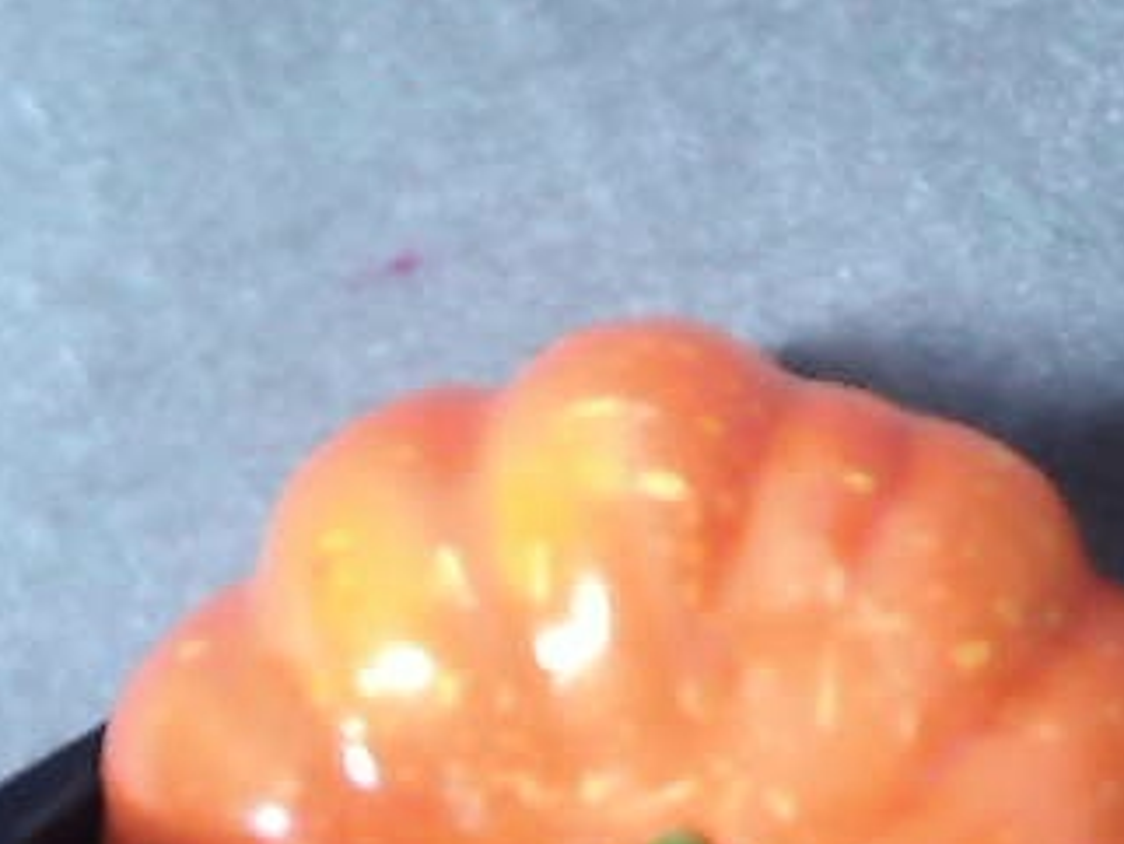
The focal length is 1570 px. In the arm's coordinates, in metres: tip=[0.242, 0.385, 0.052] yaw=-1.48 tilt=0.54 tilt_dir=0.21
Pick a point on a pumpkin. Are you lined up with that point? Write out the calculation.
Pumpkin: at (684, 565)
Going straight down, the gripper lands at: (688, 763)
Error right in the picture: about 0.001 m
Error up in the picture: about 0.014 m
Picture right, in the arm's axes = (cos(yaw), sin(yaw)) = (cos(-1.48), sin(-1.48)) = (0.091, -0.996)
Picture up, in the arm's axes = (-sin(yaw), cos(yaw)) = (0.996, 0.091)
Move = error right * picture right + error up * picture up = 0.001 * (0.091, -0.996) + 0.014 * (0.996, 0.091) = (0.014, 0.000) m
Goal = tip + move = (0.242, 0.385) + (0.014, 0.000) = (0.256, 0.385) m
Length of the move = sqrt(0.014^2 + 0.000^2) = 0.014 m
Lined up (within 0.02 m)? 0.014 < 0.02, so yes
